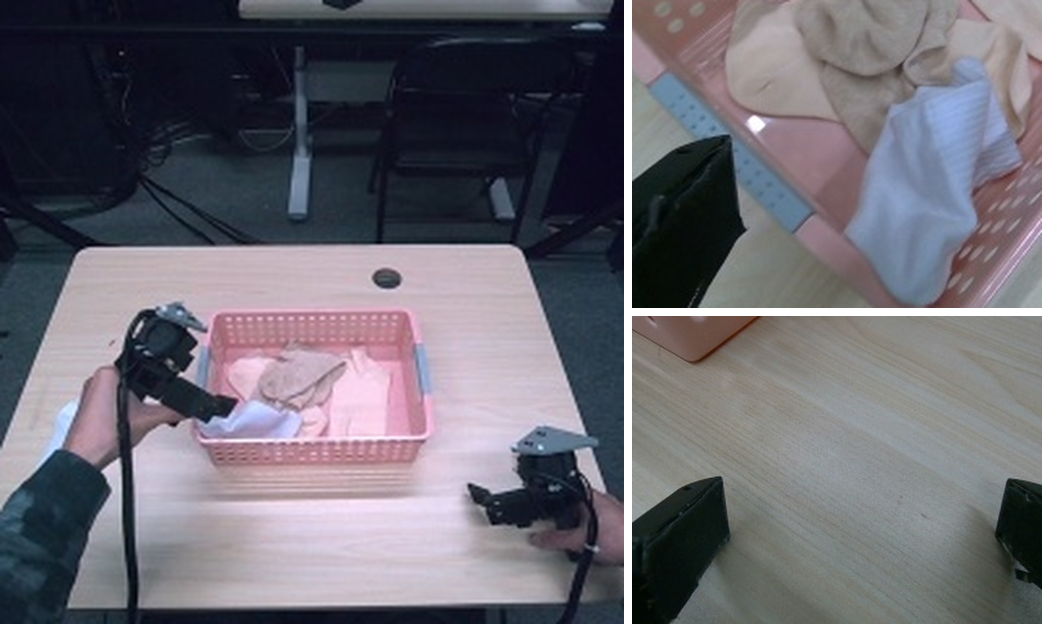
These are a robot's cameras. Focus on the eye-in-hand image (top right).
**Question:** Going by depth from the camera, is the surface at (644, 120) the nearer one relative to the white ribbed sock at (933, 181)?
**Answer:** No.

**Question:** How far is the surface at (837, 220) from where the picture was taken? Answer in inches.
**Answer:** 9.2 inches.

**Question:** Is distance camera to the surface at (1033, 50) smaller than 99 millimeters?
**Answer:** No.

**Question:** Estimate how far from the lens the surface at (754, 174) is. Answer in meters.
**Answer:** 0.158 meters.

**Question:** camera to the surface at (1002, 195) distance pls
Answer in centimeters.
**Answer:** 21.2 centimeters.

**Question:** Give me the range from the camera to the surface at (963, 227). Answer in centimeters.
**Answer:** 15.6 centimeters.

